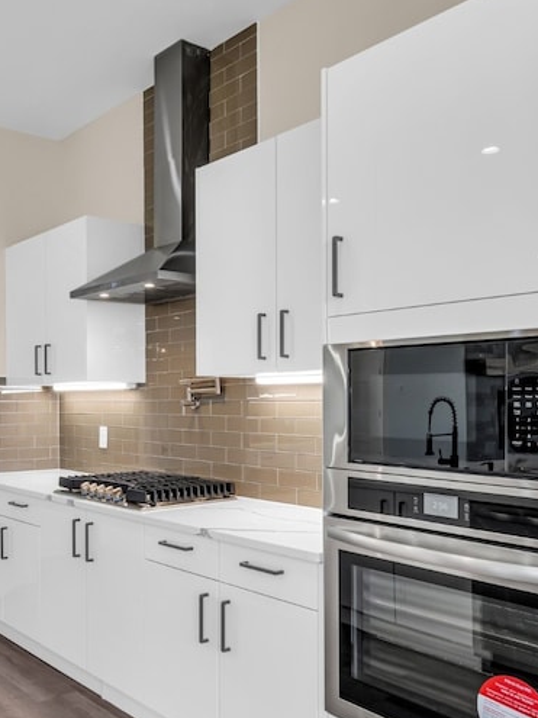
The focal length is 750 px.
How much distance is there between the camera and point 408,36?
2.08 meters

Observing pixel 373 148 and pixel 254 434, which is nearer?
pixel 373 148

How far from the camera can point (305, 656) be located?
7.33 ft

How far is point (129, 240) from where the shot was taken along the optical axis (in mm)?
4082

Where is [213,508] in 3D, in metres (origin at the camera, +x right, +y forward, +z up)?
(-0.23, 3.06, -0.61)

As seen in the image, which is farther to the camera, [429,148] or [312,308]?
[312,308]

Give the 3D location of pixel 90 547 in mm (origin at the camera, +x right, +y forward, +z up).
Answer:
(-779, 3203, -824)

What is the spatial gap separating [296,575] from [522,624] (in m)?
0.73

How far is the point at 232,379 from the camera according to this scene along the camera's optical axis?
3.47 metres

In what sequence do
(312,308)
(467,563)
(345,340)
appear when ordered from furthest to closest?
(312,308)
(345,340)
(467,563)

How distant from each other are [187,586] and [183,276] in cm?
135

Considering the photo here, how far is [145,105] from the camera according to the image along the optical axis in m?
4.09

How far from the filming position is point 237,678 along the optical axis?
2462 millimetres

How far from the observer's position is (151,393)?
13.1ft

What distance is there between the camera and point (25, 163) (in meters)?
4.74

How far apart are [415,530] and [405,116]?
1084mm

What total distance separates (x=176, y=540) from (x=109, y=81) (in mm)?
2539

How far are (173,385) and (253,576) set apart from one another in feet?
5.23

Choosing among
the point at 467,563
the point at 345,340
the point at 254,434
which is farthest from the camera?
the point at 254,434

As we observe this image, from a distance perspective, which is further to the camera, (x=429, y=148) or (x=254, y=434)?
(x=254, y=434)

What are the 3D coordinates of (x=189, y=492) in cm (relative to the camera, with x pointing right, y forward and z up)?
(-34, 320, -57)

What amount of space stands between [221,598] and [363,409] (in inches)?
35.1

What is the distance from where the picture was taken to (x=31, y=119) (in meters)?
4.52
